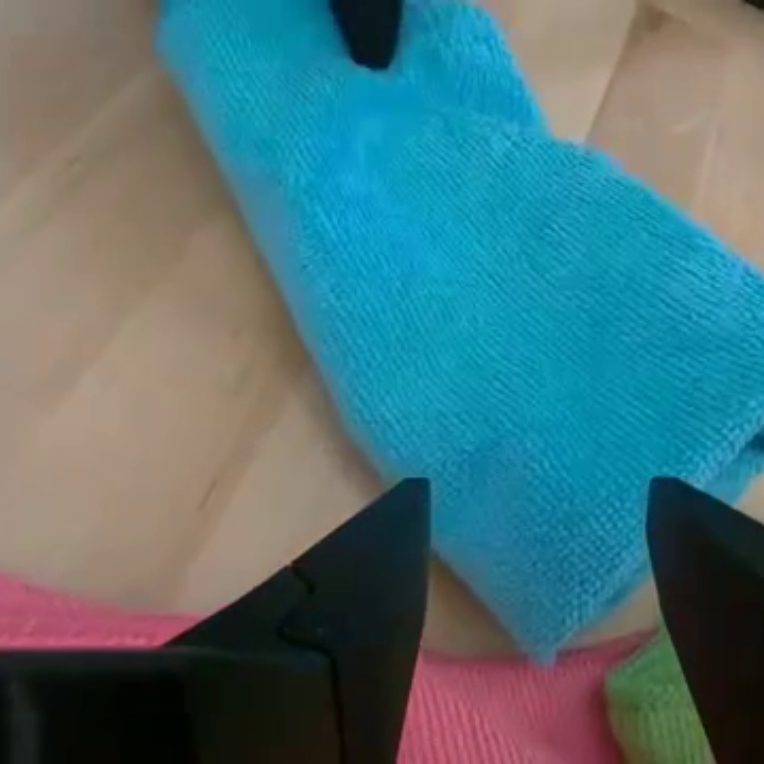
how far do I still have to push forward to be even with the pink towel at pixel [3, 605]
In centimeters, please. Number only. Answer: 1.4
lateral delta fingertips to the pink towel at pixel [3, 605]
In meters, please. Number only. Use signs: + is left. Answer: +0.104
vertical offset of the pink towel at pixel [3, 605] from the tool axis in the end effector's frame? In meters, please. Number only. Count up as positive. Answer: -0.031
